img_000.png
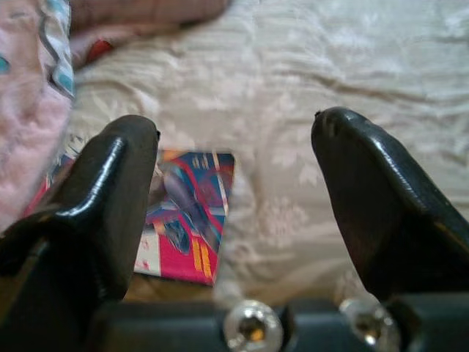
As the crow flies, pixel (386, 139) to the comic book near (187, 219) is twenty-six centimetres.
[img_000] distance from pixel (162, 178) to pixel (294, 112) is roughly twenty-two centimetres
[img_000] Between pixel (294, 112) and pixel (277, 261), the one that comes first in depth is pixel (277, 261).
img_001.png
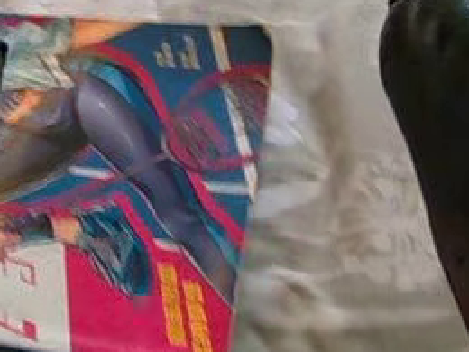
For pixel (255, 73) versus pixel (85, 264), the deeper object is pixel (255, 73).
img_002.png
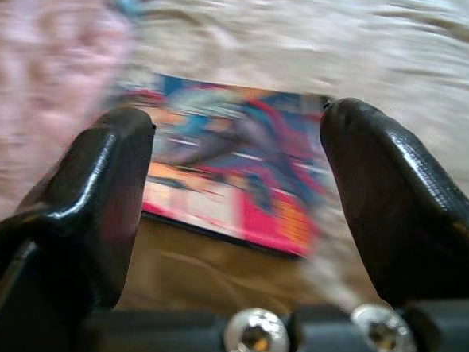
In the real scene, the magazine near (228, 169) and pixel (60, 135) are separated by fifteen centimetres, point to point.
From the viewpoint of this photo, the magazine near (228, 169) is twenty-six centimetres away.
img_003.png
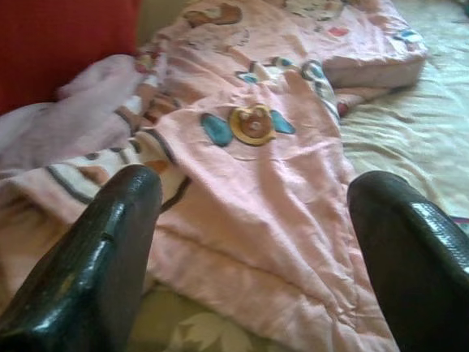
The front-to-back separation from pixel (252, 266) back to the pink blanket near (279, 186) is six centimetres.
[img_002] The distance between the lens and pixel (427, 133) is twenty-nine centimetres.
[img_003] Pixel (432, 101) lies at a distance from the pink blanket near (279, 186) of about forty-six centimetres.
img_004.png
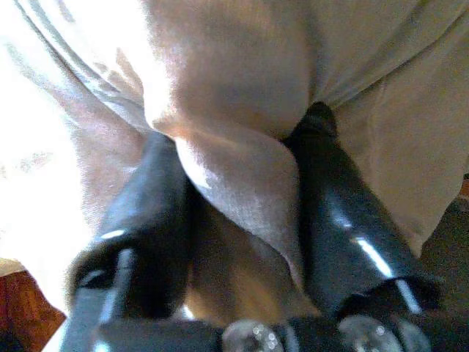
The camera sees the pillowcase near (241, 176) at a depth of six centimetres.
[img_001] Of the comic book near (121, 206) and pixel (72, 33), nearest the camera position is the comic book near (121, 206).
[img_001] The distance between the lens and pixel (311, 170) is thirty centimetres.
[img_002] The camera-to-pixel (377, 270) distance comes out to seven centimetres.
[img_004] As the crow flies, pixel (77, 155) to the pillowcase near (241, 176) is six centimetres.
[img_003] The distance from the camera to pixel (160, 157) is thirty-nine centimetres.
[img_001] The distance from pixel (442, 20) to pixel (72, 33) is twenty-five centimetres.
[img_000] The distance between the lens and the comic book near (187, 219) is thirty centimetres.
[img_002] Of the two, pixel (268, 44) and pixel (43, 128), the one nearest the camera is pixel (43, 128).
